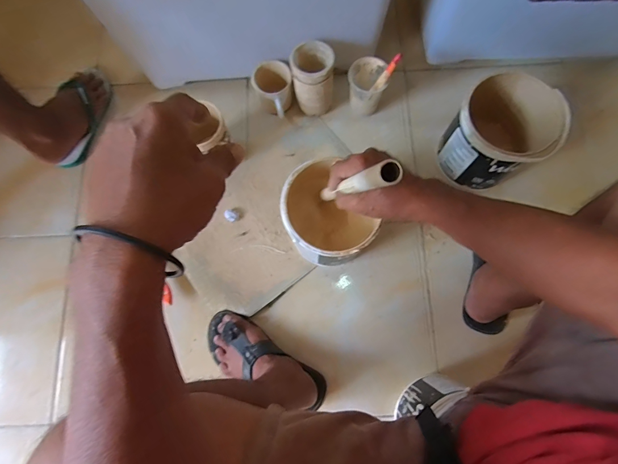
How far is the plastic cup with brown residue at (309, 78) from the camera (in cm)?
79.0
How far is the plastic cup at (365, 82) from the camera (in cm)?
79.7
